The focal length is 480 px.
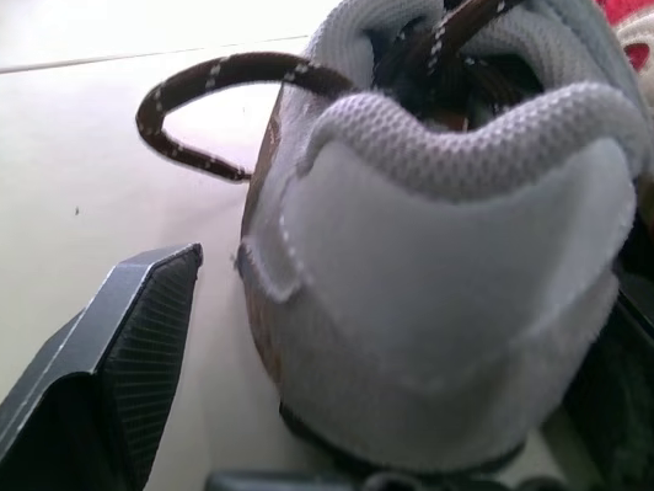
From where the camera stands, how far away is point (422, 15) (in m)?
0.07

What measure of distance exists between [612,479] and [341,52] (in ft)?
0.24

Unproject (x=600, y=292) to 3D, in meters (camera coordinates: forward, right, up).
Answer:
(0.063, 0.035, -0.006)

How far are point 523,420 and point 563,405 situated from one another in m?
0.02

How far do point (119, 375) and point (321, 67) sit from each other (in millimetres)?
50

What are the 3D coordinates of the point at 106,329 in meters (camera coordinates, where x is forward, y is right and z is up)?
(0.064, -0.030, -0.011)

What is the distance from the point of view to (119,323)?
0.07 meters

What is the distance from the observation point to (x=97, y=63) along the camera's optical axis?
0.20 meters

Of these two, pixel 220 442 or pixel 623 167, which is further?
pixel 220 442

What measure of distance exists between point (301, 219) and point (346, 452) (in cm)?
3.6

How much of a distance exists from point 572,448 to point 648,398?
2.4 cm

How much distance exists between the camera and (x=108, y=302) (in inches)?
2.71

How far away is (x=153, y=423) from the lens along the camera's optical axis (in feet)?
0.23

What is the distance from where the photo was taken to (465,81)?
73 millimetres

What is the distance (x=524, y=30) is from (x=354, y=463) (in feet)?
0.22

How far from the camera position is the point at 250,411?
0.09 meters

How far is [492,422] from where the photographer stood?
65 mm

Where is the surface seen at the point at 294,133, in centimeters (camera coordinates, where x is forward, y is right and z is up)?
(6.9, -0.5, 1.6)

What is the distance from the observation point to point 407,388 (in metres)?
0.06
